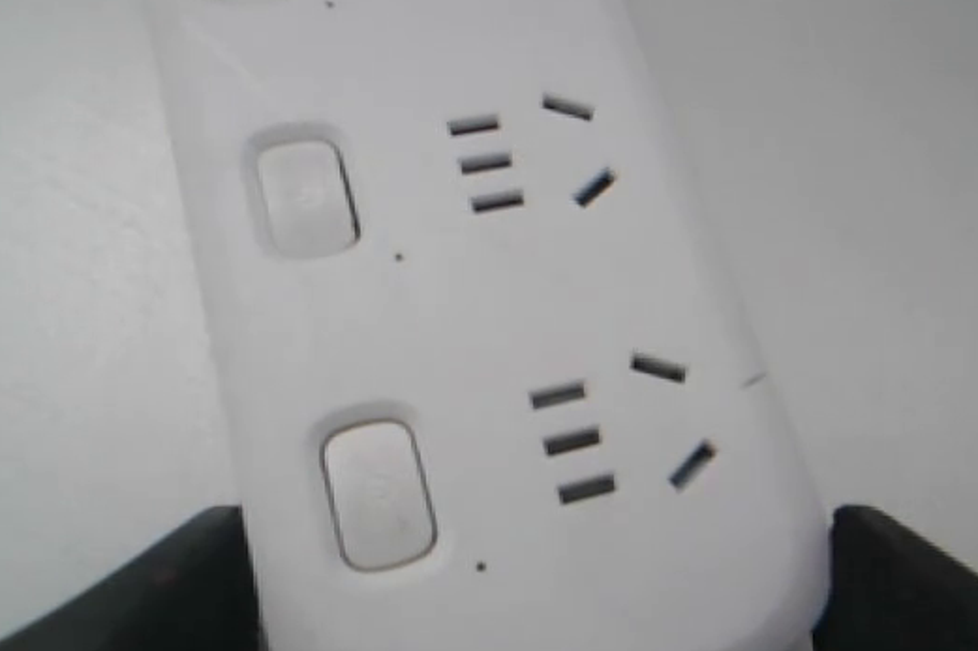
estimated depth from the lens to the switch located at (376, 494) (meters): 0.099
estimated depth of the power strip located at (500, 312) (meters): 0.108
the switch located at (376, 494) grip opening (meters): 0.010
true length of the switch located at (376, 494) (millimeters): 16
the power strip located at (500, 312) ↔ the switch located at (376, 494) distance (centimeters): 2.5
